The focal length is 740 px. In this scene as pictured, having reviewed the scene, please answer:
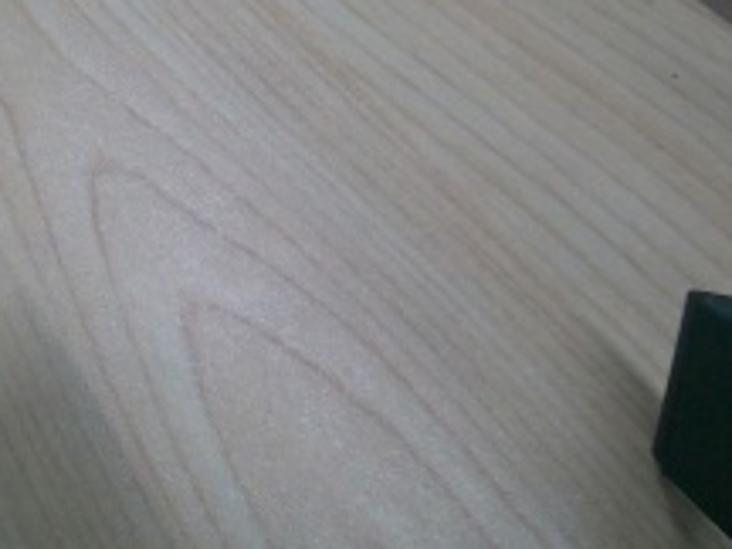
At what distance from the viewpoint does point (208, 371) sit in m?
0.103

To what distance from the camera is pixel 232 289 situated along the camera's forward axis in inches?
4.30

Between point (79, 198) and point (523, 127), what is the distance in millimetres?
75

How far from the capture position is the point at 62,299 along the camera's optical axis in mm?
104

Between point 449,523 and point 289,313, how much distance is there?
3.6 cm

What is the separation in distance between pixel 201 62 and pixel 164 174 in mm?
25

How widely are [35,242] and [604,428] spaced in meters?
0.087

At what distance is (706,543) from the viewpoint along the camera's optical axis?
10.4 centimetres

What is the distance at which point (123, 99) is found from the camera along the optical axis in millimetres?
122

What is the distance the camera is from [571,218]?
0.408 ft

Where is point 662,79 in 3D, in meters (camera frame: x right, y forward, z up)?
(0.051, 0.141, 0.035)

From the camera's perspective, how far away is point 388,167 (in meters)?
0.124

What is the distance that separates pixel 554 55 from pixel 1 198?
10.0 centimetres

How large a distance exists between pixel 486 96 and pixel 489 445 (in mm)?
62

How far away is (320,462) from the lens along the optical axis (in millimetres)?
100

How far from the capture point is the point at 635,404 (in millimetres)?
111

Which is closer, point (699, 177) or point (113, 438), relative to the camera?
point (113, 438)

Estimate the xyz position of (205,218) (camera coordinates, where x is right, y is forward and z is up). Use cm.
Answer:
(-2.6, 11.4, 0.9)

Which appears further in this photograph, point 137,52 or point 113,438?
point 137,52

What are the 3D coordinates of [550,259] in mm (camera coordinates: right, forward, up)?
(28, 120, 2)
